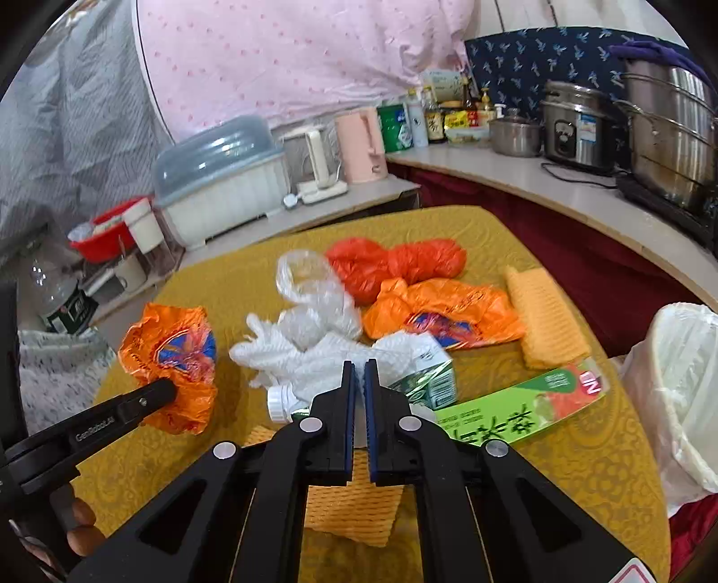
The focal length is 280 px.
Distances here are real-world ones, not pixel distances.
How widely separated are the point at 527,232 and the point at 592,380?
534mm

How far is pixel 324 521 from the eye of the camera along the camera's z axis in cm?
13.5

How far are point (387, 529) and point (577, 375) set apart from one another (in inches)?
6.63

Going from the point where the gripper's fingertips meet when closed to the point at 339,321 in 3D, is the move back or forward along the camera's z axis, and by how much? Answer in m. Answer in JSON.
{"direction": "forward", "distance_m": 0.104}

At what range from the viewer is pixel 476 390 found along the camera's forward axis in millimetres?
204

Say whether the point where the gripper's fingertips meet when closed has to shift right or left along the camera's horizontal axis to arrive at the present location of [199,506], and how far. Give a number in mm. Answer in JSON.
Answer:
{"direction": "left", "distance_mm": 38}

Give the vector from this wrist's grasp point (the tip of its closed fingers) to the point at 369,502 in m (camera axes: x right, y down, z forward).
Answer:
(0.004, 0.087, 0.010)

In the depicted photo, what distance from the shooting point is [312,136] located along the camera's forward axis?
2.085 ft

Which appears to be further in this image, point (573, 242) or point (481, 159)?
point (481, 159)

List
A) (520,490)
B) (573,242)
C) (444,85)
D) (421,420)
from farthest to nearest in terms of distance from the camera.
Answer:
(444,85) → (573,242) → (421,420) → (520,490)

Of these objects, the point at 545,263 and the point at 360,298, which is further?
the point at 545,263

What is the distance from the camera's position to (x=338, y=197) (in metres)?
0.757

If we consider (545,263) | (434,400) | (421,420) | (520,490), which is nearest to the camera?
(520,490)

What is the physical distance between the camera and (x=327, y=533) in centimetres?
13.9

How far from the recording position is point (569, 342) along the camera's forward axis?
19.4cm

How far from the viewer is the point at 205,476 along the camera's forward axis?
0.052 metres

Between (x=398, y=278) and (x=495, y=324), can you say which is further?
(x=398, y=278)

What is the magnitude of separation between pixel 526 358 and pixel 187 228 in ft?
2.598

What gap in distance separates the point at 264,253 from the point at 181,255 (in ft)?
1.253

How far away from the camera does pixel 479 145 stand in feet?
2.648

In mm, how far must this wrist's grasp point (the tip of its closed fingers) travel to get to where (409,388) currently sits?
57

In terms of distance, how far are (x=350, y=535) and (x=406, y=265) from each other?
25.4 cm

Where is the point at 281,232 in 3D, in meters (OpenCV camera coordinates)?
(-0.192, -0.165, 0.638)

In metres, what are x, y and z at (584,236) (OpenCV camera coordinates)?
(0.427, -0.125, 0.394)

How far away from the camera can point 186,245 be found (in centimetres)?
67.7

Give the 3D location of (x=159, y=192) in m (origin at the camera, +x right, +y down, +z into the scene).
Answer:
(-0.553, -0.300, 0.574)

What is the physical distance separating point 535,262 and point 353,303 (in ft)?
0.849
